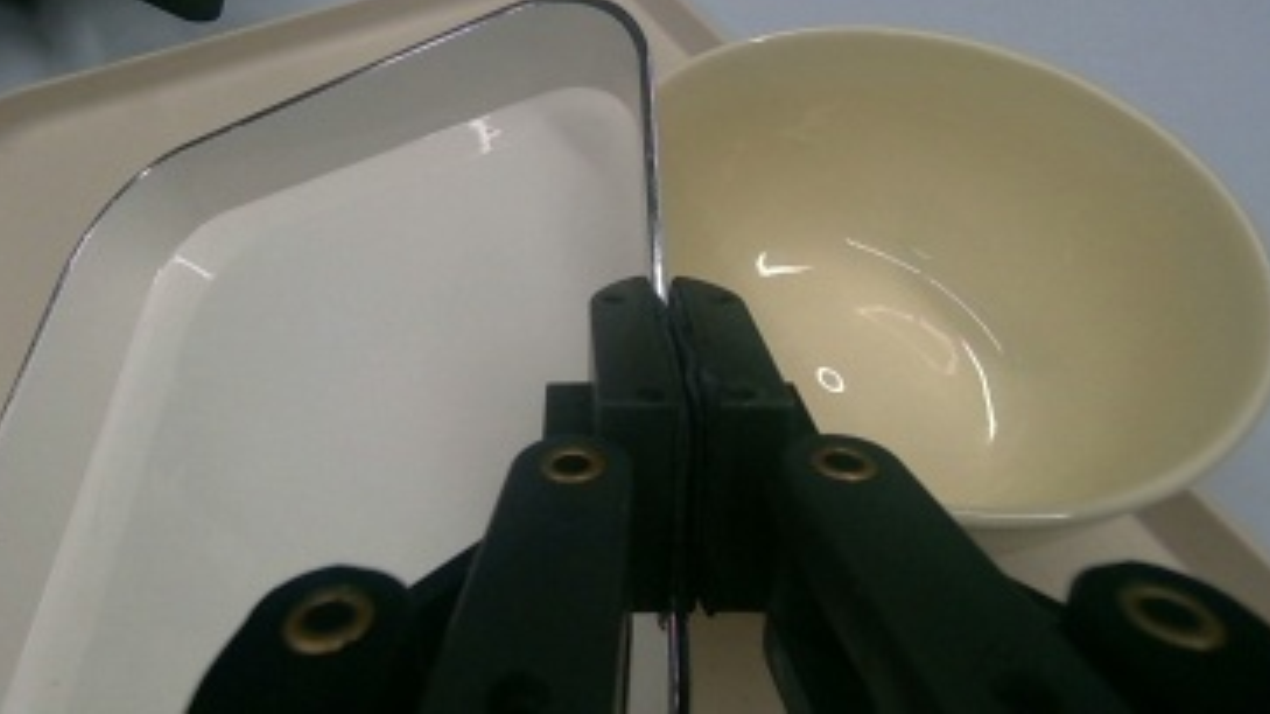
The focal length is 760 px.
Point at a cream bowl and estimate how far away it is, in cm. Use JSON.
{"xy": [988, 253], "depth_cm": 18.8}
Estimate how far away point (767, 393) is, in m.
0.080
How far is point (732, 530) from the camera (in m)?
0.080
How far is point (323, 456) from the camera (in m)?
0.174
